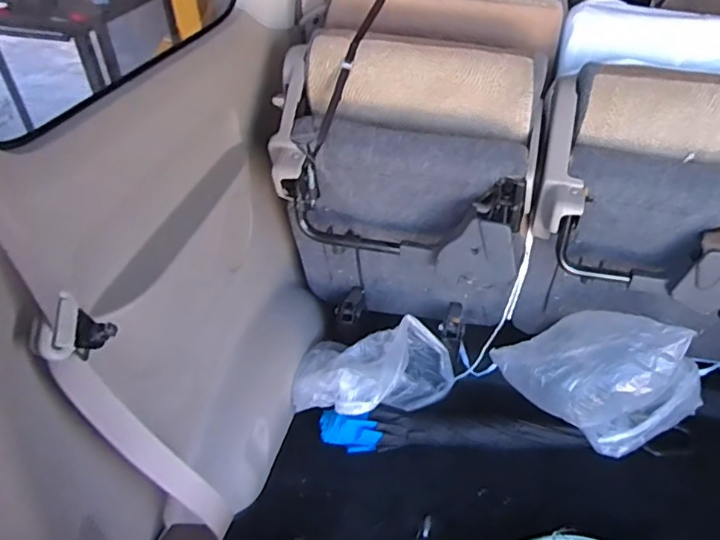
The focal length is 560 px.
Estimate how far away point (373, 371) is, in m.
1.135
